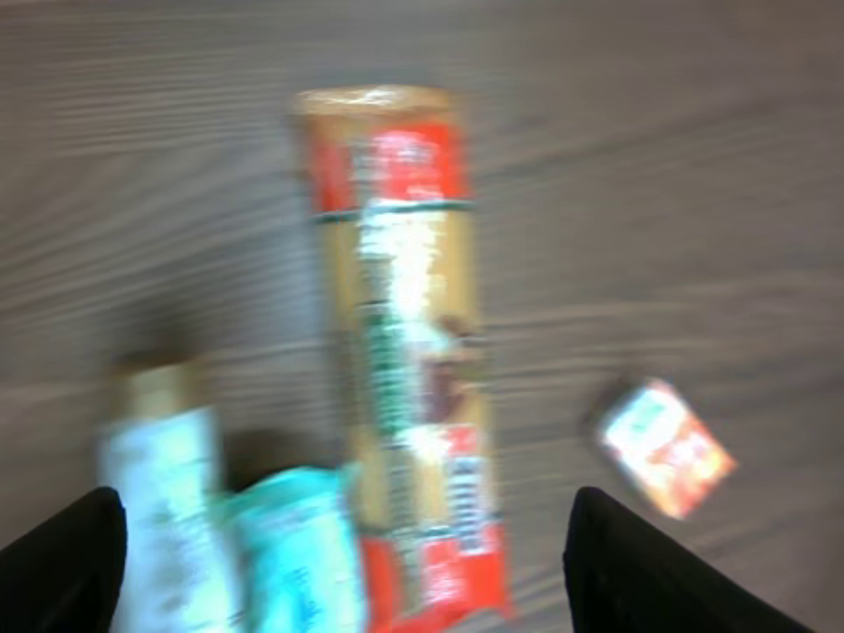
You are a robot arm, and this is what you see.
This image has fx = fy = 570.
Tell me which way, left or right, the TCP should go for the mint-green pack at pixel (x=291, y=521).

left

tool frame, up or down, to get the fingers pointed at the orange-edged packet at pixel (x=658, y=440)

down

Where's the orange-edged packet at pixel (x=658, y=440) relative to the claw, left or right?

right

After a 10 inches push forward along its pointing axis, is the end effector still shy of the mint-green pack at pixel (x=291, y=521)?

No.

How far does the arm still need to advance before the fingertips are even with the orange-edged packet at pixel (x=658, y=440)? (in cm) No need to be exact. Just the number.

20

